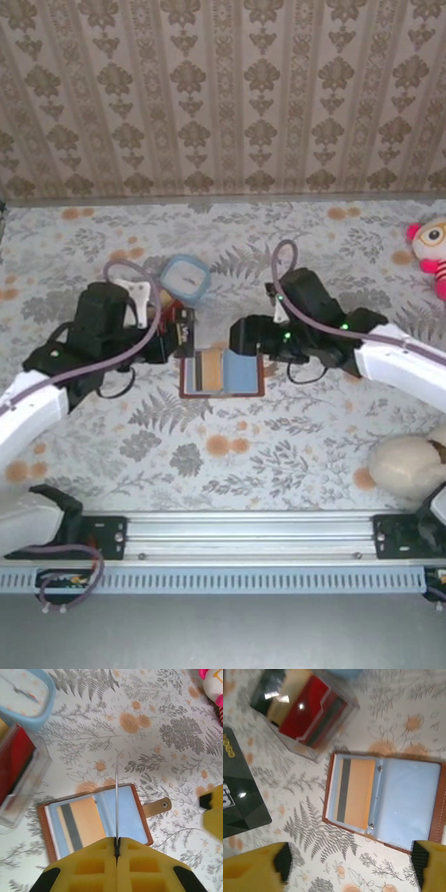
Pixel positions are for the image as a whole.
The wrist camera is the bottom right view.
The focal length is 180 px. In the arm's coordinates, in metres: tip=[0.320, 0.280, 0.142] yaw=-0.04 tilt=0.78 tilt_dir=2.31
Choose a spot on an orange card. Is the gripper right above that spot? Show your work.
Orange card: pixel (355, 792)
Going straight down, the gripper lands at: (415, 820)
Gap right in the image: about -0.072 m
Gap up in the image: about 0.031 m
Image right, in the arm's axes = (cos(yaw), sin(yaw)) = (cos(-0.04), sin(-0.04)) = (0.999, -0.040)
Image up, in the arm's axes = (-sin(yaw), cos(yaw)) = (0.040, 0.999)
Move = gap right * image right + gap up * image up = -0.072 * (0.999, -0.040) + 0.031 * (0.040, 0.999) = (-0.071, 0.034) m
Target = tip + move = (0.320, 0.280) + (-0.071, 0.034) = (0.249, 0.314) m
Distance to move = sqrt((-0.071)^2 + 0.034^2) = 0.079 m
Lined up (within 0.02 m)? 0.079 >= 0.02, so no
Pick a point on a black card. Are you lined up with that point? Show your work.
Black card: pixel (228, 787)
Going straight down, the gripper lands at: (415, 820)
Gap right in the image: about -0.094 m
Gap up in the image: about 0.035 m
Image right, in the arm's axes = (cos(yaw), sin(yaw)) = (cos(-0.04), sin(-0.04)) = (0.999, -0.040)
Image up, in the arm's axes = (-sin(yaw), cos(yaw)) = (0.040, 0.999)
Move = gap right * image right + gap up * image up = -0.094 * (0.999, -0.040) + 0.035 * (0.040, 0.999) = (-0.093, 0.039) m
Target = tip + move = (0.320, 0.280) + (-0.093, 0.039) = (0.227, 0.319) m
Distance to move = sqrt((-0.093)^2 + 0.039^2) = 0.101 m
Lined up (within 0.02 m)? 0.101 >= 0.02, so no
